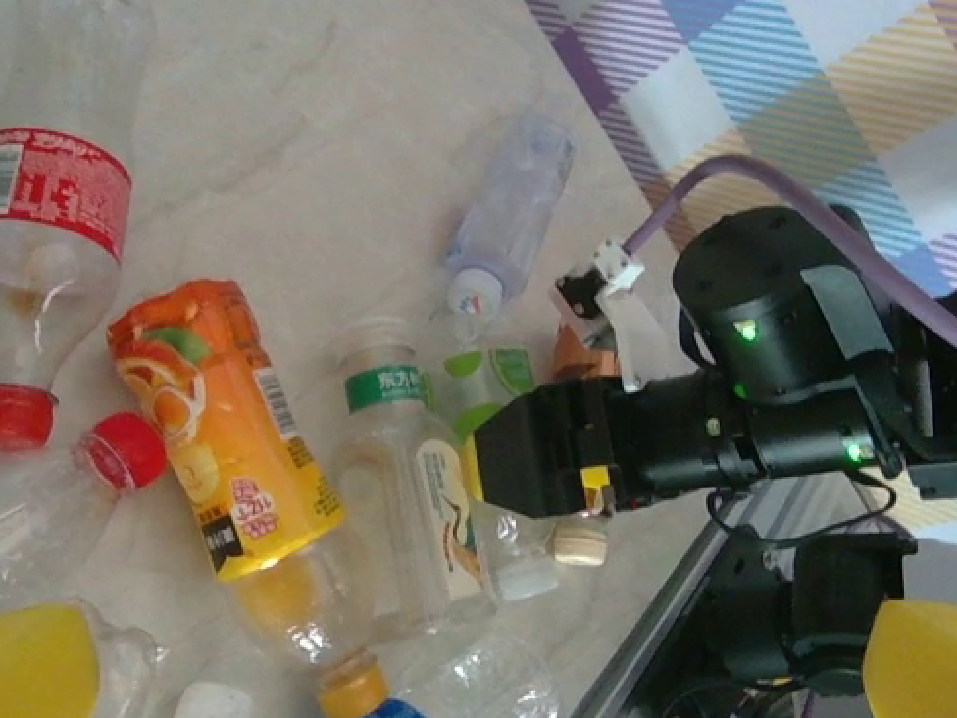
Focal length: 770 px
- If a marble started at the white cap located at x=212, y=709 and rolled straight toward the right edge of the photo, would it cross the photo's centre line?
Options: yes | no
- yes
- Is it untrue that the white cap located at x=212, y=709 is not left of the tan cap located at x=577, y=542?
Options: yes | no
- yes
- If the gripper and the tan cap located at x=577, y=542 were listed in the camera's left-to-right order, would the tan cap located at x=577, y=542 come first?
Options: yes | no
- no
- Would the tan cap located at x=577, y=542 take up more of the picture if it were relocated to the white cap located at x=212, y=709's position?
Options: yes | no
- yes
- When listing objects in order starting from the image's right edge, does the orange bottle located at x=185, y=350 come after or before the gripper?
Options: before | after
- after
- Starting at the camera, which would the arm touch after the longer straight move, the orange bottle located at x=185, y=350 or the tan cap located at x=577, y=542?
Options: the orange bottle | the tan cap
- the tan cap
